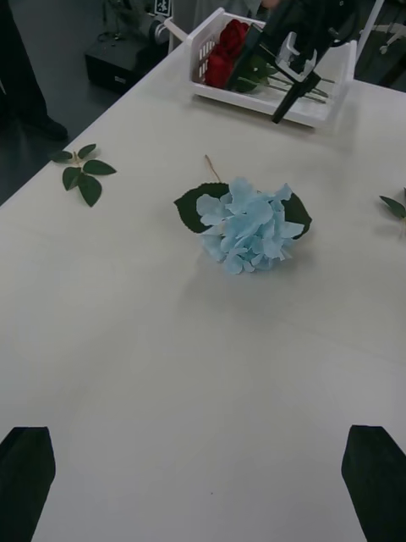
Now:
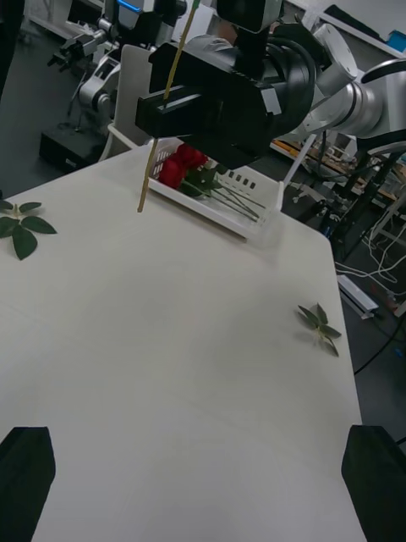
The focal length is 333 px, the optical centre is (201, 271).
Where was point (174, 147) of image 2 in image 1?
[217, 35]
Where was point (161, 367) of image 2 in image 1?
[234, 286]
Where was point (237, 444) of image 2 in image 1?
[314, 347]
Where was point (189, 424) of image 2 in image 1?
[265, 334]
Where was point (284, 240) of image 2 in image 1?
[362, 118]
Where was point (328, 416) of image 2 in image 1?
out of view
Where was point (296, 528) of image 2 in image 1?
[376, 415]
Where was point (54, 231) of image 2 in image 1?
[114, 170]
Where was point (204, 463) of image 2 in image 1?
[283, 367]
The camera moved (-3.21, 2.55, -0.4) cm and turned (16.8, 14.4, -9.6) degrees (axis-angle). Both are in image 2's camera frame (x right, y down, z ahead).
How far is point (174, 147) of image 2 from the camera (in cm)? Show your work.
Same point in image 1: (217, 35)
Lens distortion: small
Corrected for the turn = (217, 35) rotated by (-16.8, -14.4, 9.6) degrees = (163, 157)
Parallax in x = 163 − 174 = -11 px
Pixels from centre = 163 − 201 = -38 px
Depth = (focal length × move right − pixels from centre × move ahead) / parallax = (333 × (-3.21) − (-38) × (-0.4)) / (-11) = (-1068.93 − 15.2) / (-11) = -1084.13 / (-11) = 98.6 cm
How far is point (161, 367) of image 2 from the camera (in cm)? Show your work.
Same point in image 1: (234, 286)
Lens distortion: small
Corrected for the turn = (234, 286) rotated by (-16.8, -14.4, 9.6) degrees = (137, 387)
Parallax in x = 137 − 161 = -24 px
Pixels from centre = 137 − 201 = -64 px
Depth = (focal length × move right − pixels from centre × move ahead) / parallax = (333 × (-3.21) − (-64) × (-0.4)) / (-24) = (-1068.93 − 25.6) / (-24) = -1094.53 / (-24) = 45.6 cm
